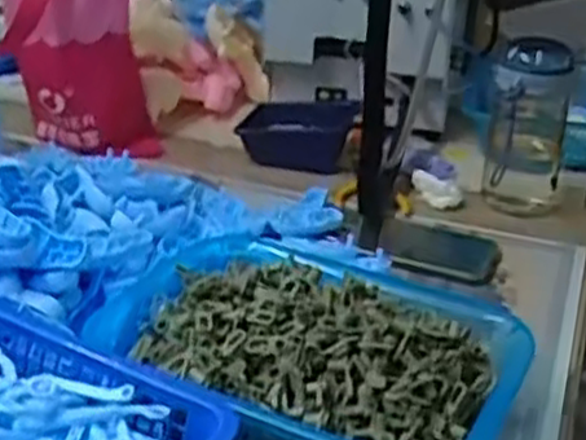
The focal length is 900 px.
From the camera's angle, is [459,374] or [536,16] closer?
[459,374]

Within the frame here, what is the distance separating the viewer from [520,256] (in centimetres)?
80.9

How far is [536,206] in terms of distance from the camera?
0.880 metres

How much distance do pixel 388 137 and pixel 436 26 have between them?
144mm

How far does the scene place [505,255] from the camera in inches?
31.78

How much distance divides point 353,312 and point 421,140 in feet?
1.845

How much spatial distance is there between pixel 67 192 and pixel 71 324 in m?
0.155

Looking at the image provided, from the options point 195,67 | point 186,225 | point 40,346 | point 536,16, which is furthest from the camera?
point 536,16

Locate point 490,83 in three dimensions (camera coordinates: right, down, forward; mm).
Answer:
(233, -161, 1048)

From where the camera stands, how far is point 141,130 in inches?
40.12

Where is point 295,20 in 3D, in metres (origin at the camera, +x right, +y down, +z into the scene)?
(0.003, -0.252, 1.119)

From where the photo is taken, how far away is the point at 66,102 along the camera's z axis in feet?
3.175

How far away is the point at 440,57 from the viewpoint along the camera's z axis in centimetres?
98.1

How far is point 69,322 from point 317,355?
18.4 cm

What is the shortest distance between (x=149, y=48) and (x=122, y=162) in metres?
0.345

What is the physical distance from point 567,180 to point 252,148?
35.1 cm

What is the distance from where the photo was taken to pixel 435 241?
0.829 meters

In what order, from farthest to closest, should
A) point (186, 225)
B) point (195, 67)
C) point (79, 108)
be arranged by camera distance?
1. point (195, 67)
2. point (79, 108)
3. point (186, 225)

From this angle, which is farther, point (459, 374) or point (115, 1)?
point (115, 1)

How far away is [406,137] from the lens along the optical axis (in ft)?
3.610

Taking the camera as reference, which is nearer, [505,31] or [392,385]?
[392,385]

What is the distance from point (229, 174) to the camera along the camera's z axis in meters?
0.988

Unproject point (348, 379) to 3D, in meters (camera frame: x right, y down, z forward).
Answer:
(0.034, 0.098, 0.553)
